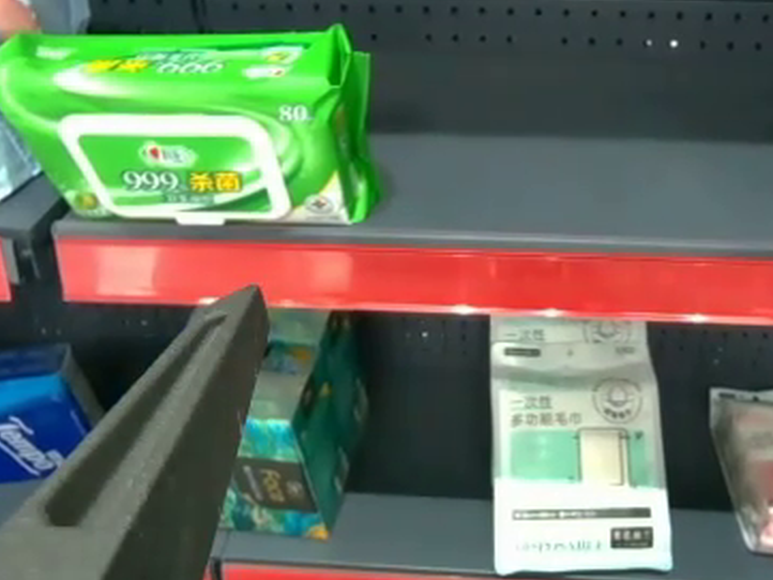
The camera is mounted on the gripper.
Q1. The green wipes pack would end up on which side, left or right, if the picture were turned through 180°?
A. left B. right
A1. B. right

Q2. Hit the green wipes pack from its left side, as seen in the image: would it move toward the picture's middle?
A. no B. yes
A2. B. yes

